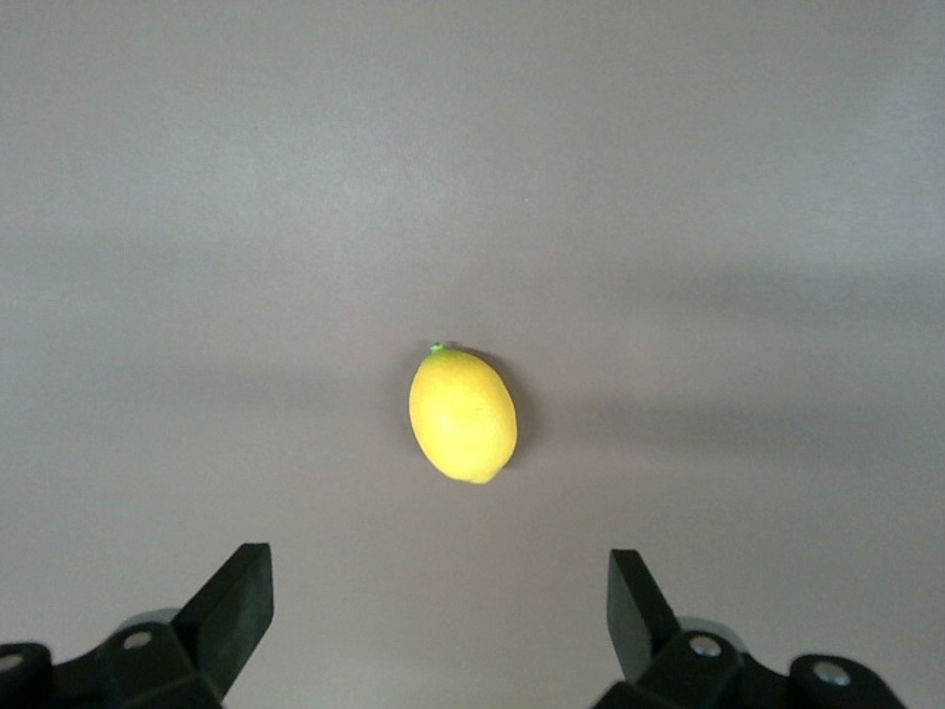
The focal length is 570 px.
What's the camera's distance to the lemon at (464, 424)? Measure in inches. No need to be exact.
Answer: Somewhere near 14 inches.
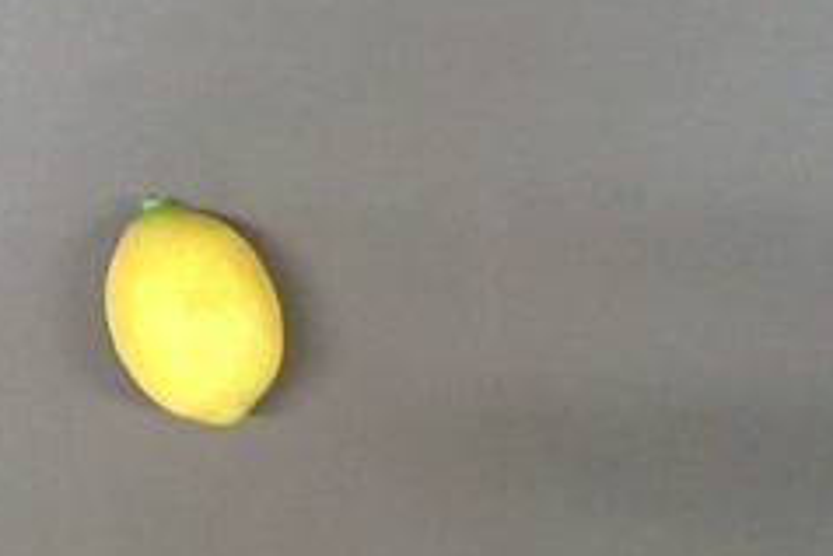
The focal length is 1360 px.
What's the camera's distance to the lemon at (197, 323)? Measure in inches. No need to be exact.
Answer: Somewhere near 21 inches.
